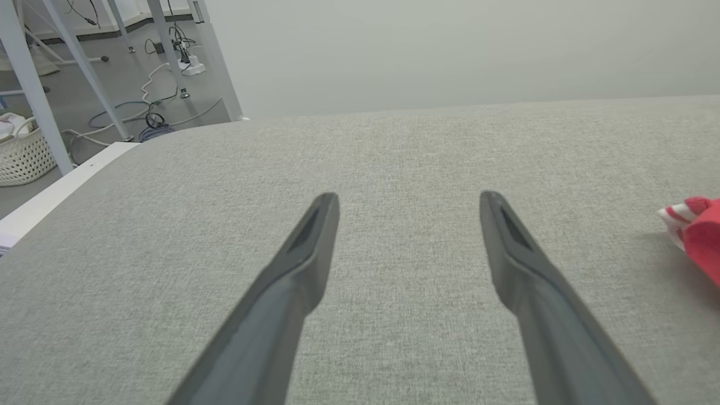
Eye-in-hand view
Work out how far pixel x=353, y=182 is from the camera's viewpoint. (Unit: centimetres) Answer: Around 29.3 centimetres.
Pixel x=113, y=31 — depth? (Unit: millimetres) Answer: Around 2332 millimetres.
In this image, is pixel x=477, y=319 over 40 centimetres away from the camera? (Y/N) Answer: N.
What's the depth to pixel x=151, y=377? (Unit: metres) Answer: Around 0.198 metres.
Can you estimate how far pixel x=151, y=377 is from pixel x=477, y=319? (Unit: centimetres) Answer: Around 17.5 centimetres.
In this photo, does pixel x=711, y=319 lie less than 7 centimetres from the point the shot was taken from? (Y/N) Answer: N.
